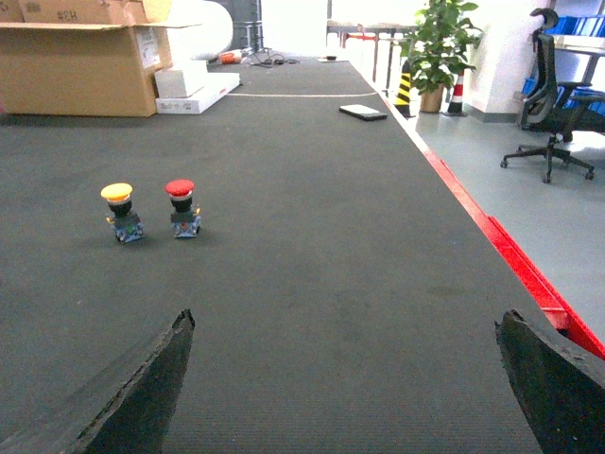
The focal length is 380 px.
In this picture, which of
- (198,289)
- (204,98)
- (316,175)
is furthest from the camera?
(204,98)

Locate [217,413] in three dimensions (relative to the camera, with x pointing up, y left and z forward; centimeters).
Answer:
(-15.4, 7.7, 32.3)

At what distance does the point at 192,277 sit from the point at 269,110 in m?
0.91

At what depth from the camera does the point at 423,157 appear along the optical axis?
0.88m

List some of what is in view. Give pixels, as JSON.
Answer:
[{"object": "green potted plant", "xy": [437, 43]}]

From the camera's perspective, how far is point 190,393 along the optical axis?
1.107 feet

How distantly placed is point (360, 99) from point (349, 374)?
48.63 inches

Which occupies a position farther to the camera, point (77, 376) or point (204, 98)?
point (204, 98)

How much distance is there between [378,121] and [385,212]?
0.59 metres

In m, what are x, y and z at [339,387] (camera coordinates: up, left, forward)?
(-0.139, -0.028, 0.344)

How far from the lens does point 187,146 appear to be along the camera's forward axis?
93.0cm

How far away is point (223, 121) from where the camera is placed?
112.7 cm

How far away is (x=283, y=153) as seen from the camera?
88.6cm

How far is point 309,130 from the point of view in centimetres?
105.3

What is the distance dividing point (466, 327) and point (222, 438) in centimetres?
26.7

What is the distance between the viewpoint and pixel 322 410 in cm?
32.6

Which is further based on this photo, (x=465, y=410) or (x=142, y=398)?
(x=465, y=410)

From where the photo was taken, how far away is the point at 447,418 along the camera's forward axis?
0.32 metres
